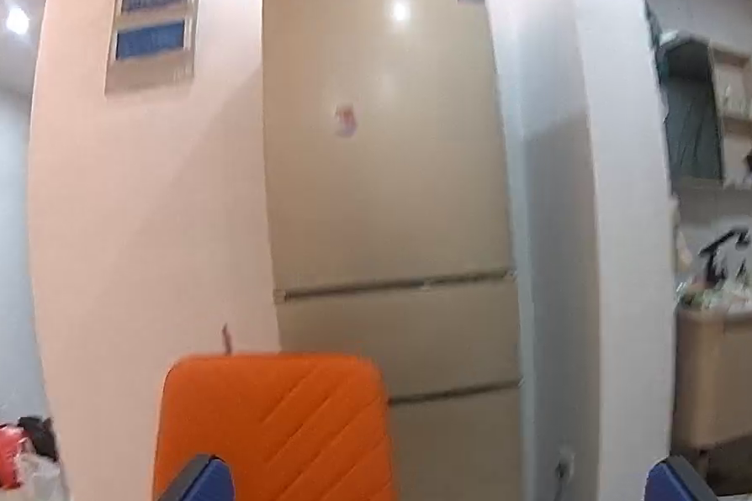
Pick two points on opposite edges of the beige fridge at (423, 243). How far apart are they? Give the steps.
True size: about 50.6 cm
Edges: (272, 256), (510, 237)
Apparent size = sqrt((510 - 272)^2 + (256 - 237)^2) = 239 px
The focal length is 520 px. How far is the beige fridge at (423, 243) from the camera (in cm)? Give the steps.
Depth = focal length * true size / apparent size = 520 * 50.6 / 239 = 110.1 cm
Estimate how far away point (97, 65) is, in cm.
130.4
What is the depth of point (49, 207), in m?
1.32
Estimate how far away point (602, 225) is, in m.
1.24
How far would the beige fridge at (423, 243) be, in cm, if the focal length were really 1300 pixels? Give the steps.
Depth = focal length * true size / apparent size = 1300 * 50.6 / 239 = 275.2 cm
